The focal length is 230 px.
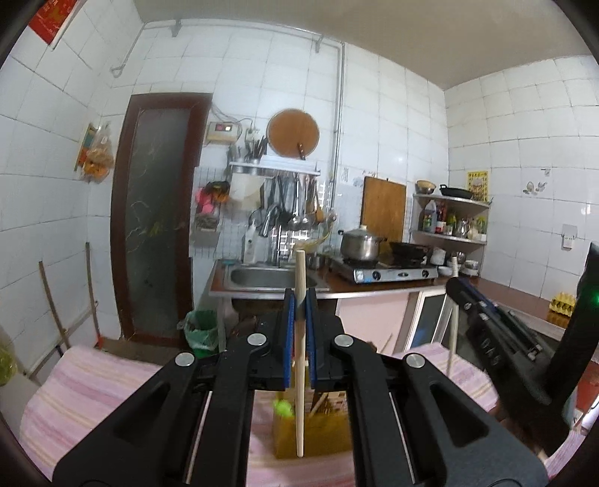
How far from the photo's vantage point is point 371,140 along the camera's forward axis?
167.7cm

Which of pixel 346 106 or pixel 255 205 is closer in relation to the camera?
pixel 255 205

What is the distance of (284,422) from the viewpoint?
221mm

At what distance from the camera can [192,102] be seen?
4.181 feet

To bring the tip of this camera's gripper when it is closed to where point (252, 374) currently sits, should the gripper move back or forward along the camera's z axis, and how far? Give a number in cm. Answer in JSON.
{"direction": "back", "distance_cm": 6.6}

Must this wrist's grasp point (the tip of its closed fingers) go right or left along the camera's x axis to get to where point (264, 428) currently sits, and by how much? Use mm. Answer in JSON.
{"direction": "left", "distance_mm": 61}

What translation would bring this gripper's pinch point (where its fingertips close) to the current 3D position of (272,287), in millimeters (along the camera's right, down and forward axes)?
(-128, 196, 962)

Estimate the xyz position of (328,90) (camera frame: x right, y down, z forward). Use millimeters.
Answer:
(225, -1147, 1522)

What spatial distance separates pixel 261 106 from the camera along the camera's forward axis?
140.8 cm

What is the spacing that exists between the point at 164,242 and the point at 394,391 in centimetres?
162.6

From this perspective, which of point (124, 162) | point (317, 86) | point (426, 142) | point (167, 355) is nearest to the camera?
point (124, 162)

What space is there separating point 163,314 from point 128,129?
1.382 m

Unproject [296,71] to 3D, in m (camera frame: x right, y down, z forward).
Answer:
(-0.023, -1.274, 1.431)

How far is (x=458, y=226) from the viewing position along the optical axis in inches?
63.46

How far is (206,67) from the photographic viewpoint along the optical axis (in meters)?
1.243

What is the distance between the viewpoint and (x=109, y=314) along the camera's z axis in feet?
4.231

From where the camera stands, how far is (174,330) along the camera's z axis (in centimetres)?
147.3

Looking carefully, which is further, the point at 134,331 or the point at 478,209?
the point at 478,209

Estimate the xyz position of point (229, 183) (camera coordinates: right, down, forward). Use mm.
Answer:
(-419, -335, 1323)

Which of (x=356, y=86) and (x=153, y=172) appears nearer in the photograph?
(x=153, y=172)

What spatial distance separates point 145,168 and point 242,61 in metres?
1.042

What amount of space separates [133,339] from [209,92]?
1961 millimetres

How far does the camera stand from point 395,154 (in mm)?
1757

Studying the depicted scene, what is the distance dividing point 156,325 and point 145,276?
1.298 feet

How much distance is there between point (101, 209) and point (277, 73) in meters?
1.619

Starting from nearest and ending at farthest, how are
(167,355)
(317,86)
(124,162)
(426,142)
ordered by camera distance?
(124,162)
(167,355)
(317,86)
(426,142)

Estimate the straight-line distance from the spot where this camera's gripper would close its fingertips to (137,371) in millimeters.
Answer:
485
